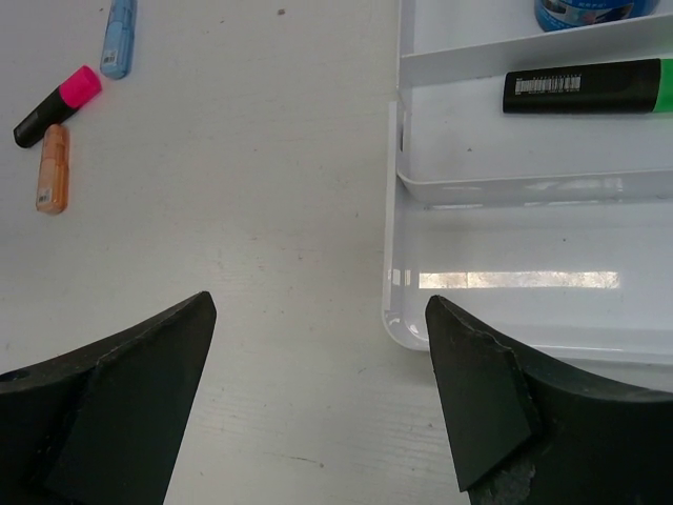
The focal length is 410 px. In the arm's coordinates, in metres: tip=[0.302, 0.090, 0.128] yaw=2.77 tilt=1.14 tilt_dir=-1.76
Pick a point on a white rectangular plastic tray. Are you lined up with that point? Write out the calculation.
White rectangular plastic tray: pixel (506, 223)
Spot straight below the gripper: (392, 322)
Offset right in the image ≈ 0.068 m
Offset up in the image ≈ 0.056 m
Image right, in the arm's axes = (cos(yaw), sin(yaw)) = (cos(2.77), sin(2.77)) = (-0.932, 0.363)
Image up, in the arm's axes = (-sin(yaw), cos(yaw)) = (-0.363, -0.932)
Move = offset right · image right + offset up · image up = 0.068 · (-0.932, 0.363) + 0.056 · (-0.363, -0.932) = (-0.084, -0.028) m
Goal = tip + move = (0.302, 0.090) + (-0.084, -0.028) = (0.218, 0.062) m
Length of the move = √((-0.084)² + (-0.028)²) = 0.089 m
Lined up (within 0.02 m)? 0.089 ≥ 0.02, so no
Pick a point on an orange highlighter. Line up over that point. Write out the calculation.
Orange highlighter: pixel (53, 183)
Spot straight below the gripper: (392, 322)
Offset right in the image ≈ -0.302 m
Offset up in the image ≈ 0.125 m
Image right, in the arm's axes = (cos(yaw), sin(yaw)) = (cos(2.77), sin(2.77)) = (-0.932, 0.363)
Image up, in the arm's axes = (-sin(yaw), cos(yaw)) = (-0.363, -0.932)
Move = offset right · image right + offset up · image up = -0.302 · (-0.932, 0.363) + 0.125 · (-0.363, -0.932) = (0.236, -0.226) m
Goal = tip + move = (0.302, 0.090) + (0.236, -0.226) = (0.538, -0.136) m
Length of the move = √(0.236² + (-0.226)²) = 0.327 m
Lined up before moving (within 0.02 m)? 0.327 ≥ 0.02, so no
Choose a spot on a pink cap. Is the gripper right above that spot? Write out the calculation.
Pink cap: pixel (80, 86)
Spot straight below the gripper: (392, 322)
Offset right in the image ≈ -0.277 m
Offset up in the image ≈ 0.213 m
Image right, in the arm's axes = (cos(yaw), sin(yaw)) = (cos(2.77), sin(2.77)) = (-0.932, 0.363)
Image up, in the arm's axes = (-sin(yaw), cos(yaw)) = (-0.363, -0.932)
Move = offset right · image right + offset up · image up = -0.277 · (-0.932, 0.363) + 0.213 · (-0.363, -0.932) = (0.181, -0.299) m
Goal = tip + move = (0.302, 0.090) + (0.181, -0.299) = (0.483, -0.209) m
Length of the move = √(0.181² + (-0.299)²) = 0.350 m
Lined up (within 0.02 m)? 0.350 ≥ 0.02, so no
